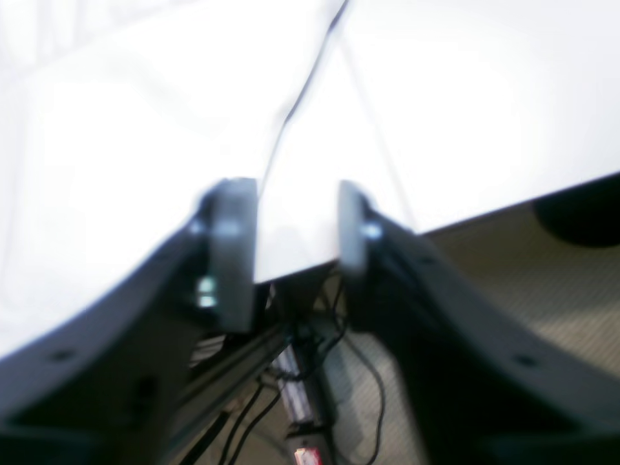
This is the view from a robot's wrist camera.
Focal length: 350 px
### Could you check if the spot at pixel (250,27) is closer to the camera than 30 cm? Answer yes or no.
yes

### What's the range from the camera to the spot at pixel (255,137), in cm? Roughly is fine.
roughly 14 cm

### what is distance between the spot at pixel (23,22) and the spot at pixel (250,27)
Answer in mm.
roughly 118 mm

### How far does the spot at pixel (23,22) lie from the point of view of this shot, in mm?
roughly 165 mm

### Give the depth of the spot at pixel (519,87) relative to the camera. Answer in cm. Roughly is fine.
roughly 13 cm

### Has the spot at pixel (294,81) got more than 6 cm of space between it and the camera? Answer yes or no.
yes

